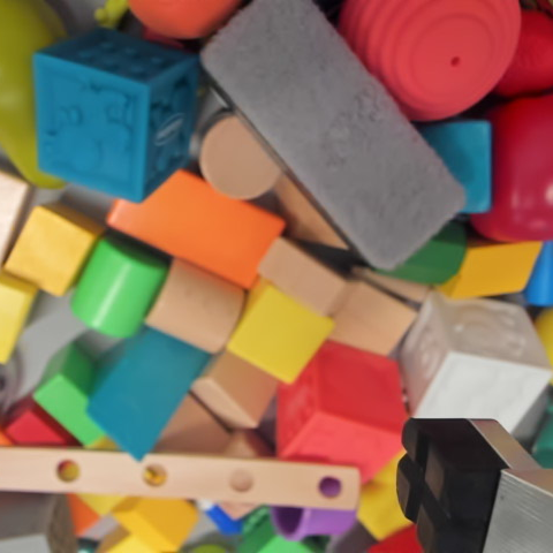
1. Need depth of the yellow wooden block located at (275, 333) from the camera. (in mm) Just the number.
318
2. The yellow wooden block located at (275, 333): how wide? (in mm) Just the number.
44
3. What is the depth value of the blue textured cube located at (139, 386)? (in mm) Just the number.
331
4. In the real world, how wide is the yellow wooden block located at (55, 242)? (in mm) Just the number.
36
